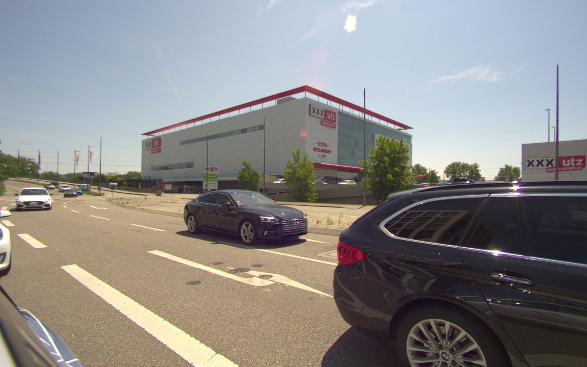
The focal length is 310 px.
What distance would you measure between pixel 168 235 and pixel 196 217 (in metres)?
0.97

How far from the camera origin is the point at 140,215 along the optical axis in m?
17.3

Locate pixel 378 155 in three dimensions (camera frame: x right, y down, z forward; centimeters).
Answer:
(999, -292, 3383)

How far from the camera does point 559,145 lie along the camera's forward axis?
28386 mm

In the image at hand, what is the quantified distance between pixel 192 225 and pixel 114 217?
8.60m

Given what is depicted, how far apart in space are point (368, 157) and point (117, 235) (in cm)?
2969

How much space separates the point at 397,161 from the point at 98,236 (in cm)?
3069

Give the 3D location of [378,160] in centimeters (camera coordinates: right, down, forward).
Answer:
(987, -235, 3343)

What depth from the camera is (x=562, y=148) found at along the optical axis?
28183 mm

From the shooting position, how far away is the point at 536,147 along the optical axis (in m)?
29.6

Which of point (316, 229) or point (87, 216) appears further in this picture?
point (87, 216)

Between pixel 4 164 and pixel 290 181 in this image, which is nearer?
pixel 290 181

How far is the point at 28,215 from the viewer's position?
1712cm

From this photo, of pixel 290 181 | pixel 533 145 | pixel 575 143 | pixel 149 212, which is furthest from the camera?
pixel 290 181

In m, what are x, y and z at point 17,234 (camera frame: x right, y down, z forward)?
(-8.81, 1.64, 9.90)

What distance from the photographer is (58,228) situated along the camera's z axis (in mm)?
11198

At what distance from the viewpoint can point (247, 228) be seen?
779 cm

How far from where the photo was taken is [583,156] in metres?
27.1

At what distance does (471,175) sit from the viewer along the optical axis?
2.60 meters

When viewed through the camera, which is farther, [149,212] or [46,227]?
[149,212]

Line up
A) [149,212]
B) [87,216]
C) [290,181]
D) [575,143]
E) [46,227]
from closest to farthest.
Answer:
1. [46,227]
2. [87,216]
3. [149,212]
4. [575,143]
5. [290,181]

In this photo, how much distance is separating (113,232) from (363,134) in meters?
25.1

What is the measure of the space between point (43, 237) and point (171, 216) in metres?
7.02
